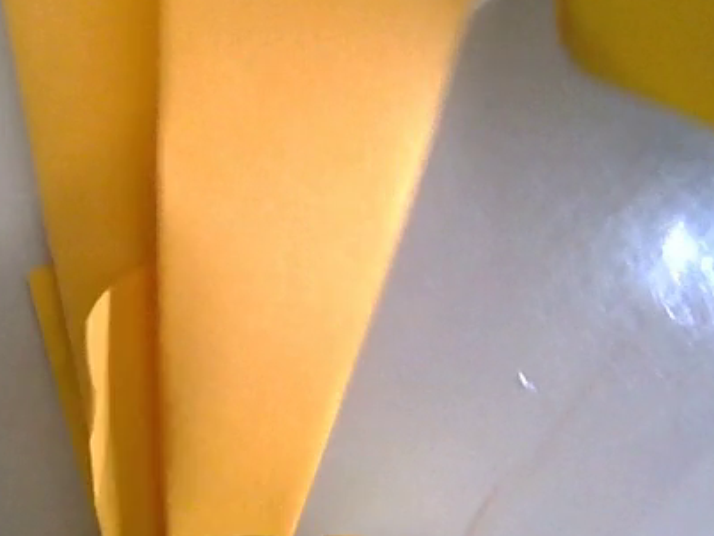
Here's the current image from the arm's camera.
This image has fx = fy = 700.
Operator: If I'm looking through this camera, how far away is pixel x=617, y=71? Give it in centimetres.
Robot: 6.9
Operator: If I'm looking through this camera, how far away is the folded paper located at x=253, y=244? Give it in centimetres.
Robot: 7.7
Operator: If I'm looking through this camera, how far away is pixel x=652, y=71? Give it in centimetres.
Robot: 6.6
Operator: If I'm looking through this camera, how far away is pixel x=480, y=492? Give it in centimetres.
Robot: 11.9
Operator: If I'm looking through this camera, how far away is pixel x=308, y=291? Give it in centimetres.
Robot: 8.3
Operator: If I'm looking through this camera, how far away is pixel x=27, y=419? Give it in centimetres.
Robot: 7.2
